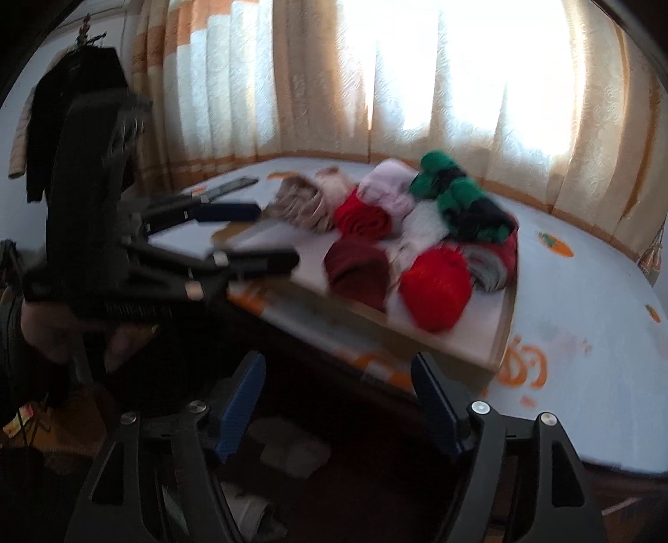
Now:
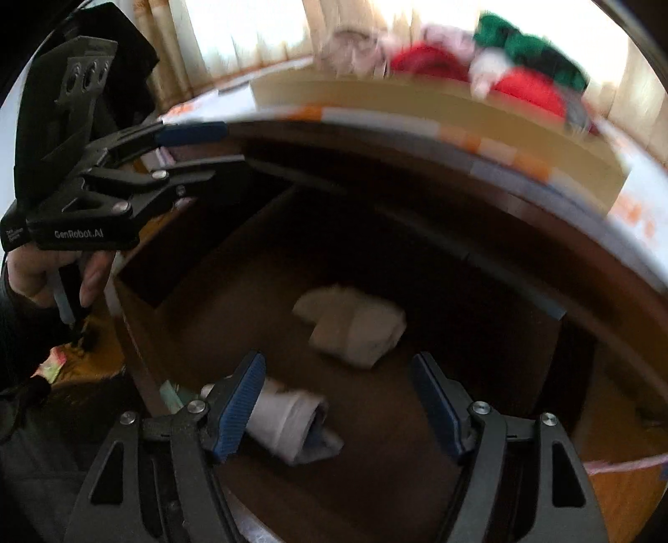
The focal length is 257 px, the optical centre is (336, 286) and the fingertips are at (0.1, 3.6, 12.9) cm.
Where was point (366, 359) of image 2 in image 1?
[303, 474]
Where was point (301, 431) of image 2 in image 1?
[255, 522]
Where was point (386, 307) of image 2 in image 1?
[318, 437]
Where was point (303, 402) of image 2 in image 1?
[256, 503]
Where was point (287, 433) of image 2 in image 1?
[245, 522]
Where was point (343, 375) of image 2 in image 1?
[286, 486]
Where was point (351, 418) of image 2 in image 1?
[292, 514]
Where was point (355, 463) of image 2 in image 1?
out of view
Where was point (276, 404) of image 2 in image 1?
[237, 504]
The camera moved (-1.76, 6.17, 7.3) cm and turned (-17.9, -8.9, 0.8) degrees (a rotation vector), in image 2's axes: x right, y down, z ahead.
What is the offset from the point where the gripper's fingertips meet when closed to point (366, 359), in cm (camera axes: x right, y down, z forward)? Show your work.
Same point in image 1: (303, 474)
Lens distortion: too large to triangulate
Estimated depth ≈ 19.1 cm
Right of the camera ≈ 2.3 cm
Down from the camera ≈ 5.6 cm
From the fingertips = (right, down, depth) - fingertips = (2.3, 5.6, 19.1) - (0.1, 3.6, 12.9) = (2.2, 2.0, 6.2) cm
Would closing now pinch that exact spot? no
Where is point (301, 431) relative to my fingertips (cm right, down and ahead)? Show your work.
Same point in image 1: (255, 522)
Lens distortion: too large to triangulate
Estimated depth ≈ 13.8 cm
Right of the camera ≈ -2.1 cm
Down from the camera ≈ 8.8 cm
From the fingertips = (right, down, depth) - fingertips = (-2.1, 8.8, 13.8) - (0.1, 3.6, 12.9) = (-2.2, 5.2, 0.9) cm
Would closing now pinch that exact spot? no
